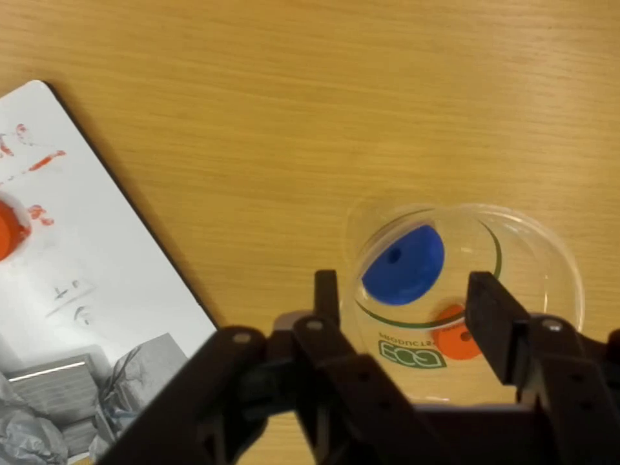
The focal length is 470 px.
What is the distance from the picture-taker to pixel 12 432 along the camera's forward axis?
287mm

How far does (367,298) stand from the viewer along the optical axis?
0.29 meters

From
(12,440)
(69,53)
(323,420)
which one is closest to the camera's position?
(323,420)

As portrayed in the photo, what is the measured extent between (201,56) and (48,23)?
7.3 cm

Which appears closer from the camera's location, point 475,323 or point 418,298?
point 475,323

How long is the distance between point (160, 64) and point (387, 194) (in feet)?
0.46

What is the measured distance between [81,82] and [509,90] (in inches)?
8.84

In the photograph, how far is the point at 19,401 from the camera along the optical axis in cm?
28.1

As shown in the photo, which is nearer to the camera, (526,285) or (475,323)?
(475,323)

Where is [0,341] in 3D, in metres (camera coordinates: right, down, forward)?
(-0.179, 0.064, 0.278)

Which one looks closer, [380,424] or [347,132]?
[380,424]

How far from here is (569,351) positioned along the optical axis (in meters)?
0.11

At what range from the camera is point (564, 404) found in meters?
0.09

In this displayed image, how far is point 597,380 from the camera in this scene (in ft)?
0.31

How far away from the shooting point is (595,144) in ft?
0.89

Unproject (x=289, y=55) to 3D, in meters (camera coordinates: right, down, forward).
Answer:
(-0.010, -0.091, 0.243)

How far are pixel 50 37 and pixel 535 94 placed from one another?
0.25m

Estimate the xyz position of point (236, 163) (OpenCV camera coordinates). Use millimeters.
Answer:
(-40, -38, 260)

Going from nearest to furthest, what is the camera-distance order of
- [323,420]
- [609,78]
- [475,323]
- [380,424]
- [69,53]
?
[380,424] → [323,420] → [475,323] → [69,53] → [609,78]

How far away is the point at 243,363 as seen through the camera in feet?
0.35

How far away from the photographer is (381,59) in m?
0.25

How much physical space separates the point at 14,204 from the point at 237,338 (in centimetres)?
19.8

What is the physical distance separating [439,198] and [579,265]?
0.10m
